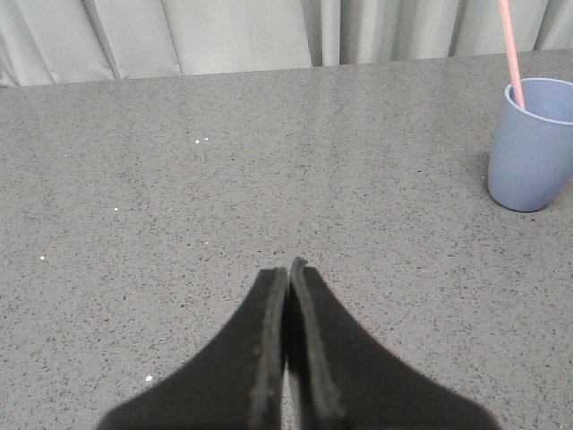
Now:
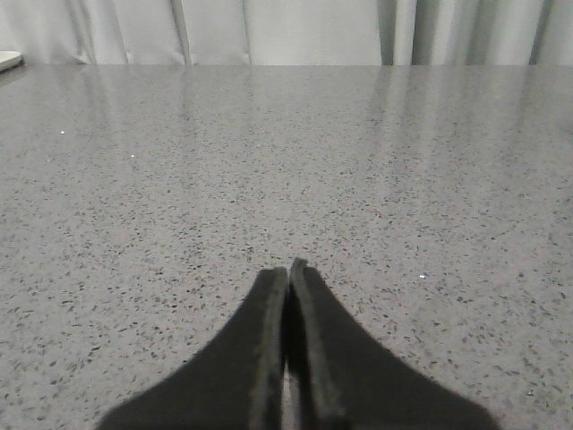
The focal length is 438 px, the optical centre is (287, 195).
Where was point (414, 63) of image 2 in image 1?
[342, 62]
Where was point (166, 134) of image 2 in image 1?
[111, 206]
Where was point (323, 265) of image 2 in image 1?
hidden
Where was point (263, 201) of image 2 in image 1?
[208, 298]
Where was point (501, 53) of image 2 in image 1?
[423, 47]
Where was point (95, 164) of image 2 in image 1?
[49, 260]
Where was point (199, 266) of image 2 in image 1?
hidden
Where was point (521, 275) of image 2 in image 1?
hidden
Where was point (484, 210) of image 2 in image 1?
[387, 291]
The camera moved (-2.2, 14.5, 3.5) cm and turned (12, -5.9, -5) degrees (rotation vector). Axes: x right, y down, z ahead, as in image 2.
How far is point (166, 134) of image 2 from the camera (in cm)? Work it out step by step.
Same point in image 1: (111, 206)
Lens distortion: small
With the camera's turn undone = (111, 206) rotated by (-12, 5.9, 5) degrees = (154, 284)
Shift in y = 284 - 134 = 150 px
Pixels from centre = 284 - 195 = 89 px
Depth = (focal length * move down - pixels from centre * move ahead) / shift = (438 * 14.5 - 89 * 3.5) / 150 = (6351 - 311.5) / 150 = 6039.5 / 150 = 40.3 cm
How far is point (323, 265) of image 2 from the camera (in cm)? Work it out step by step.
Same point in image 1: hidden, so can't triangulate
Depth by eye ~ 23.4 cm
